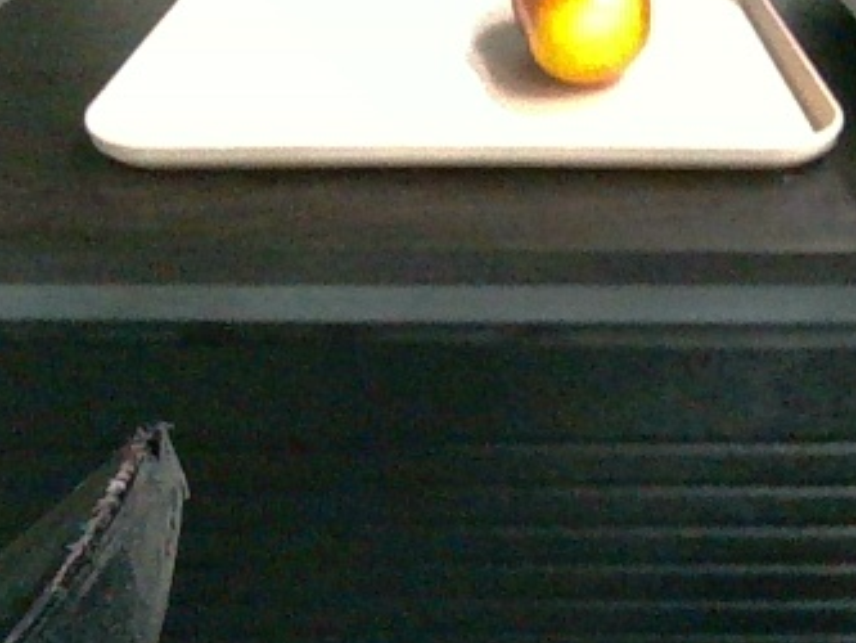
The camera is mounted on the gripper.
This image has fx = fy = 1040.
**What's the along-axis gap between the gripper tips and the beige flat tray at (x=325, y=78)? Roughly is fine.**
37 centimeters

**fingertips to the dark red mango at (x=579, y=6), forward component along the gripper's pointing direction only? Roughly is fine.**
35 centimeters

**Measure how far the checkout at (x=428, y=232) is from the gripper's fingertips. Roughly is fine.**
27 centimeters

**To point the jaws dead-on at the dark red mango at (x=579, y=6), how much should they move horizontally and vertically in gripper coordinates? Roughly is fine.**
right by 3 centimeters; down by 7 centimeters

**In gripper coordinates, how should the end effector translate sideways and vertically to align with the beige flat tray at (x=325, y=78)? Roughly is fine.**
left by 9 centimeters; down by 12 centimeters

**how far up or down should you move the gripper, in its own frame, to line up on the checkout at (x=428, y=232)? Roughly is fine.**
down by 12 centimeters

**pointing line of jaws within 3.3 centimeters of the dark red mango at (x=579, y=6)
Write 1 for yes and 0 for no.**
0

